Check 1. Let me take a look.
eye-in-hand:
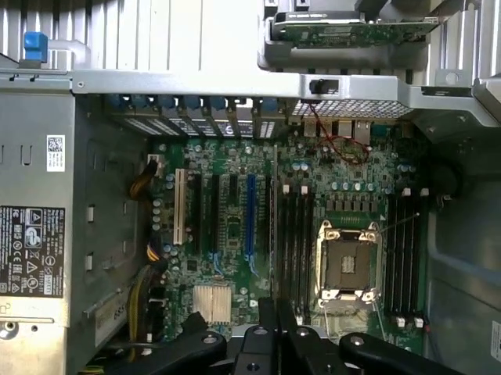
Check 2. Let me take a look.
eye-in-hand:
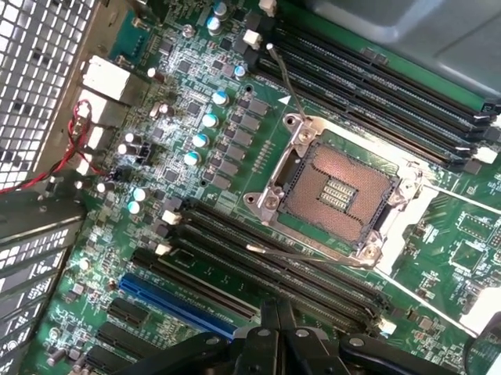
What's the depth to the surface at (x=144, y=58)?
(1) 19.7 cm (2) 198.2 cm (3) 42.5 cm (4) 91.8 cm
1
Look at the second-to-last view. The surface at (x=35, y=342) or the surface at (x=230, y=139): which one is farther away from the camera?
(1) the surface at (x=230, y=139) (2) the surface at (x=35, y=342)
1
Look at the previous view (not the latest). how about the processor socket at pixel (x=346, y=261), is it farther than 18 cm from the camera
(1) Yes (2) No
1
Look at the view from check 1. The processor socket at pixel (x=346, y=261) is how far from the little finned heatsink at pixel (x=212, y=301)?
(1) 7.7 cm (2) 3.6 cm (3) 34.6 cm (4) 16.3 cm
4
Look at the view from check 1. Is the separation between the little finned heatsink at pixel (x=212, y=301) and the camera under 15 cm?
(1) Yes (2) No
2
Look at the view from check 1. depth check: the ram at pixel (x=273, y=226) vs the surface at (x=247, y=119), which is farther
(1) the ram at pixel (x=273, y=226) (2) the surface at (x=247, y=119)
1
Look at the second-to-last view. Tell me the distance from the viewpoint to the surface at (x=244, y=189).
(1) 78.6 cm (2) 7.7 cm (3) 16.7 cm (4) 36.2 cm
4
